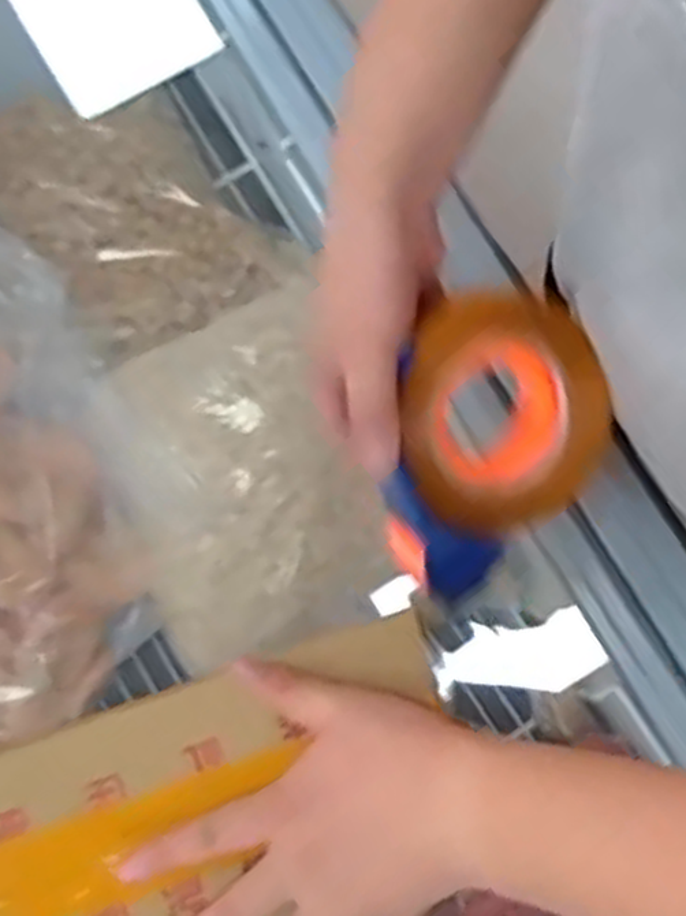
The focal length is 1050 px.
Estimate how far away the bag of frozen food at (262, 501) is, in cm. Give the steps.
Endpoints: (195, 330), (295, 639)
True size ≈ 25.4 cm
Apparent size = √((295 - 195)² + (639 - 330)²) = 325 px
Distance from the camera = focal length · true size / apparent size = 1050 · 25.4 / 325 = 82.1 cm
